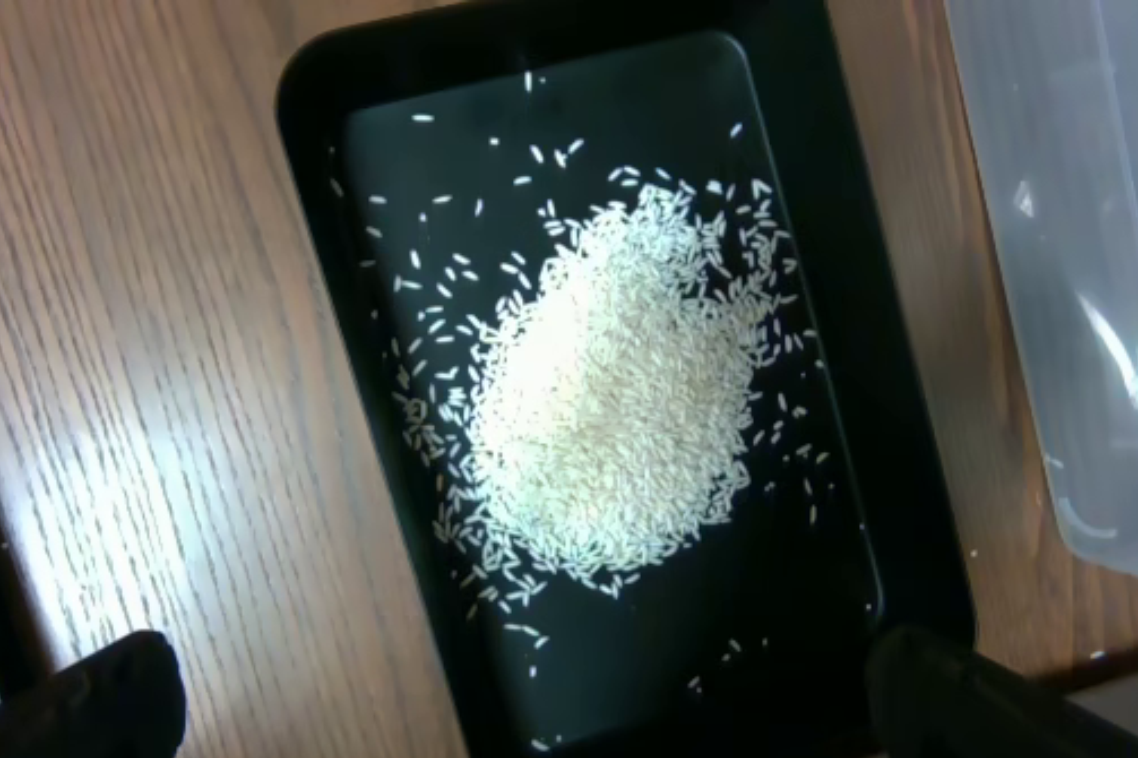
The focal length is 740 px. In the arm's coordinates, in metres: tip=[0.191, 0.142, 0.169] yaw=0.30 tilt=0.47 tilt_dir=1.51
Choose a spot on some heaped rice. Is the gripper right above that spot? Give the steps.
Heaped rice: at (618, 385)
Where the gripper would land: (434, 491)
Offset right in the image ≈ 0.068 m
Offset up in the image ≈ 0.040 m
Image right, in the arm's axes = (cos(yaw), sin(yaw)) = (cos(0.30), sin(0.30)) = (0.955, 0.296)
Image up, in the arm's axes = (-sin(yaw), cos(yaw)) = (-0.296, 0.955)
Move = offset right * image right + offset up * image up = 0.068 * (0.955, 0.296) + 0.040 * (-0.296, 0.955) = (0.053, 0.058) m
Target = tip + move = (0.191, 0.142) + (0.053, 0.058) = (0.244, 0.200) m
Distance to move = sqrt(0.053^2 + 0.058^2) = 0.079 m
Lined up (within 0.02 m)? 0.079 >= 0.02, so no
